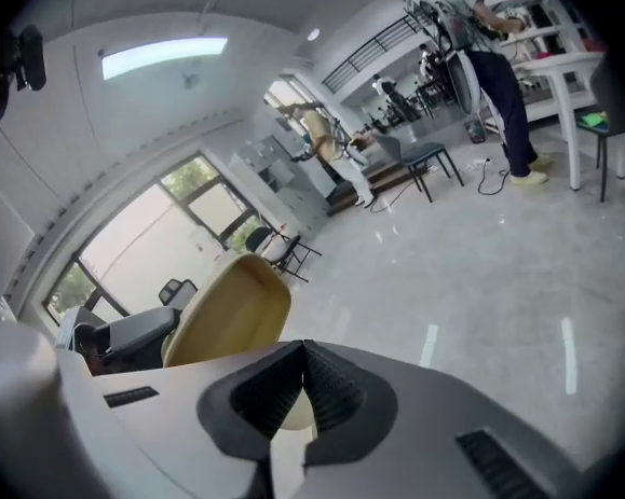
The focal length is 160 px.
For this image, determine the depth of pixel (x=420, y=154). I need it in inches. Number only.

48.6

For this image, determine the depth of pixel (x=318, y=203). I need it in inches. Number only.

119.7

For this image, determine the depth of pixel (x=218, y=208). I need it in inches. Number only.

102.3

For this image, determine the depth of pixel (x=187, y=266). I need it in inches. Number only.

83.3

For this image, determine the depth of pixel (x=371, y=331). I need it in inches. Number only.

35.2

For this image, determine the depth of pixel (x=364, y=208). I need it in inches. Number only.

91.9

